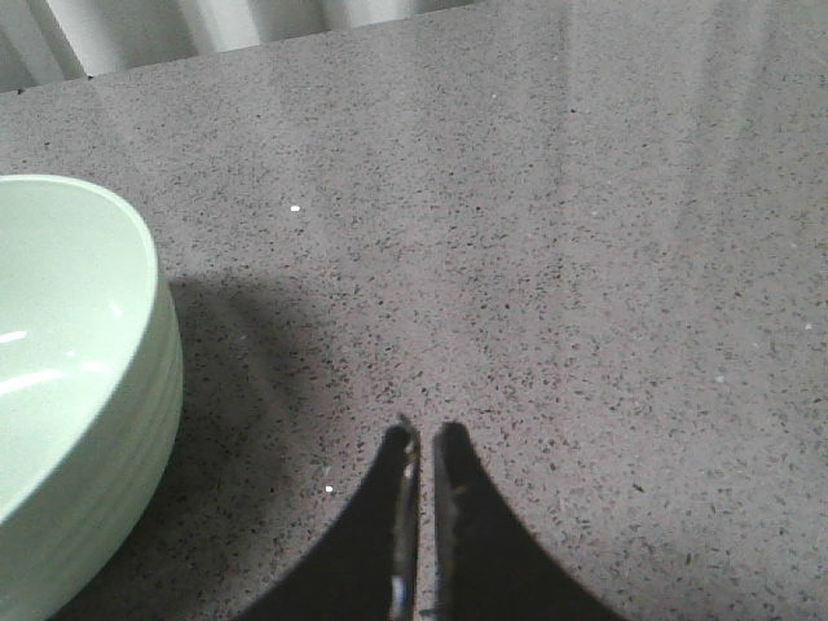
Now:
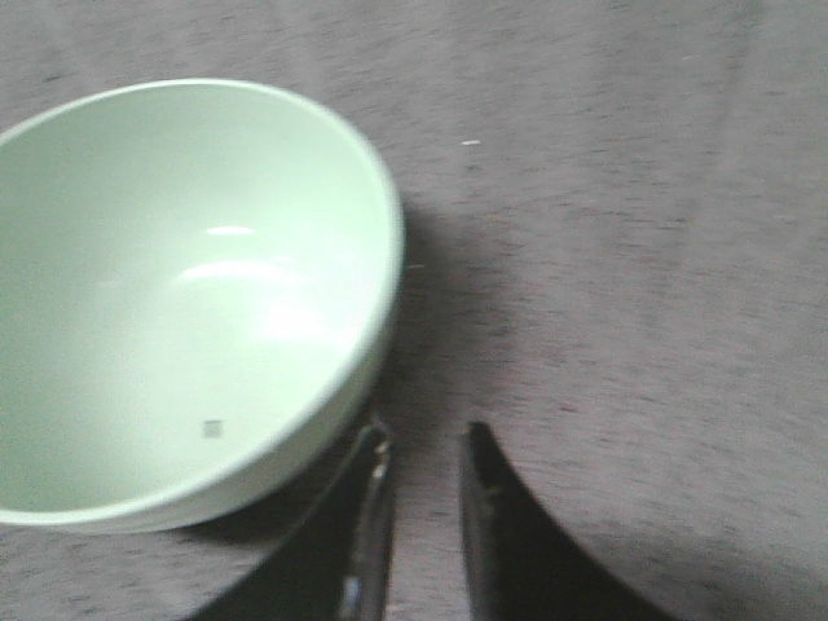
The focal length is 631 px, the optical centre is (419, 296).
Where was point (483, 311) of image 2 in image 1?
[316, 364]
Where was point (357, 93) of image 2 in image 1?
[181, 185]
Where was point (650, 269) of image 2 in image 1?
[477, 289]
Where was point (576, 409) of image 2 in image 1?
hidden
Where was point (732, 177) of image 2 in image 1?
[544, 191]
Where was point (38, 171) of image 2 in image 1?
out of view
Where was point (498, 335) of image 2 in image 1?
[333, 386]
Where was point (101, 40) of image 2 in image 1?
out of view
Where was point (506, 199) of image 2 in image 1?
[333, 253]
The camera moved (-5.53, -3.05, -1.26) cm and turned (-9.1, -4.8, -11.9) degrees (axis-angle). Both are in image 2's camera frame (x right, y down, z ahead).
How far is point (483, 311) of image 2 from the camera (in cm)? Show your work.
Same point in image 1: (316, 364)
Lens distortion: small
With the camera's turn undone = (316, 364) rotated by (9.1, 4.8, 11.9) degrees = (368, 247)
Parallax in x = 368 - 483 = -115 px
Pixels from centre = 368 - 419 = -51 px
Depth = (focal length · move right - pixels from centre · move ahead) / parallax = (631 · (-5.53) - (-51) · (-1.26)) / (-115) = (-3489.43 - 64.26) / (-115) = -3553.69 / (-115) = 30.9 cm
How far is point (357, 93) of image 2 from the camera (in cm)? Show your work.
Same point in image 1: (181, 185)
Lens distortion: small
With the camera's turn undone = (181, 185) rotated by (9.1, 4.8, 11.9) degrees = (268, 40)
Parallax in x = 268 - 357 = -89 px
Pixels from centre = 268 - 419 = -151 px
Depth = (focal length · move right - pixels from centre · move ahead) / parallax = (631 · (-5.53) - (-151) · (-1.26)) / (-89) = (-3489.43 - 190.26) / (-89) = -3679.69 / (-89) = 41.3 cm
